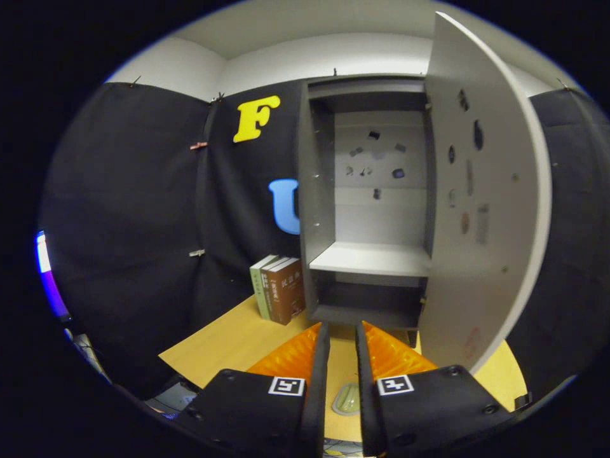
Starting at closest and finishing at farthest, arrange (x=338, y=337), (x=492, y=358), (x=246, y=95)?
1. (x=492, y=358)
2. (x=338, y=337)
3. (x=246, y=95)

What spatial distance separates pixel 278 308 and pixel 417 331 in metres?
0.46

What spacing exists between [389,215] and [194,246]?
935 mm

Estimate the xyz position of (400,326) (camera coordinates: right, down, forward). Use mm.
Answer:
(252, 308, 470)

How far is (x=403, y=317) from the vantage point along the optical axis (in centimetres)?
51.1

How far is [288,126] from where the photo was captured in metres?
0.81

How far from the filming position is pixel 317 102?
1.599ft

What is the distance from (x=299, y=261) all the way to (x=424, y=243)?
453 millimetres

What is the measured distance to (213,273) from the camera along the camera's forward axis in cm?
104.5

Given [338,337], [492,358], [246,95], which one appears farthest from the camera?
[246,95]

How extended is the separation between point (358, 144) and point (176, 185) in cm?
85.9

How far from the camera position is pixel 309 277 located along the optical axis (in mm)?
557

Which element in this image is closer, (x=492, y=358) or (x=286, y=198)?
(x=492, y=358)

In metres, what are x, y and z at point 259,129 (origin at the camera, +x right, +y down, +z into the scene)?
(-0.234, -0.531, 0.865)

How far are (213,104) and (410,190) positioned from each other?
119.8 cm

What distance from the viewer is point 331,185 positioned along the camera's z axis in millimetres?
687

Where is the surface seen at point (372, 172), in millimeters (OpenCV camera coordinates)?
(228, -228, 674)

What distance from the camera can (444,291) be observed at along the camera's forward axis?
29.8cm

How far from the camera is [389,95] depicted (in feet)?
1.31

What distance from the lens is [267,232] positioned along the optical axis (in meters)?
0.94

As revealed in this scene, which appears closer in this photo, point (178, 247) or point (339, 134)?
point (339, 134)

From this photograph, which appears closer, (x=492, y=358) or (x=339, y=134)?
(x=492, y=358)

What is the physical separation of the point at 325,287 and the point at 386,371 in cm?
62.3
